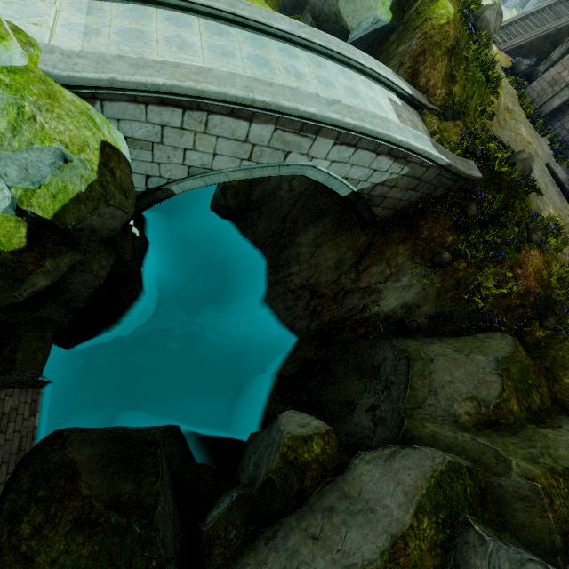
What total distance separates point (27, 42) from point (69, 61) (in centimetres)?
55

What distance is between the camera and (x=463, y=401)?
7312 mm

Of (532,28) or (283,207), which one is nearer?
(283,207)

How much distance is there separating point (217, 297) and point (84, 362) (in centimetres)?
618

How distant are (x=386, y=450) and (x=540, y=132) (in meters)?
17.1

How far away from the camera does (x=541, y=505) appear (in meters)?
5.30

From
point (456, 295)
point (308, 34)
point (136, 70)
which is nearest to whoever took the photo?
point (136, 70)

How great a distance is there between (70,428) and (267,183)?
445 inches

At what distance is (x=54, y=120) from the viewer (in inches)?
178

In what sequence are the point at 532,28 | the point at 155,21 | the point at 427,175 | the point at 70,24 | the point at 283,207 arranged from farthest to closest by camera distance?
the point at 532,28
the point at 283,207
the point at 427,175
the point at 155,21
the point at 70,24

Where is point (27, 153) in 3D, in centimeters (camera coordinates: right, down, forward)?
(-401, -204, 443)

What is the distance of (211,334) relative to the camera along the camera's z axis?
44.5ft

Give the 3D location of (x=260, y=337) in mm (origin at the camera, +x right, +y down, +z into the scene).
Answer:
(-1118, 2510, 13500)

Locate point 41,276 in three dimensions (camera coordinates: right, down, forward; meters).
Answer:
(-4.26, -0.15, 4.98)

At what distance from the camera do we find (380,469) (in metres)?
6.31

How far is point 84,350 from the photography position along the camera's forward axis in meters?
11.4

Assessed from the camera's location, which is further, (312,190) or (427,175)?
(312,190)

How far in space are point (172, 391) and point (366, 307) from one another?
8.96 m

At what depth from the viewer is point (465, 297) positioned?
9.35 meters

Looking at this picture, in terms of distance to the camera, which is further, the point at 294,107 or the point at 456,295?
the point at 456,295

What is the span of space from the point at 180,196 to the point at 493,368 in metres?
16.2

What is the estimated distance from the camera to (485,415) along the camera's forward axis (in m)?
6.90

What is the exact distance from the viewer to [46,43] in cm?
512
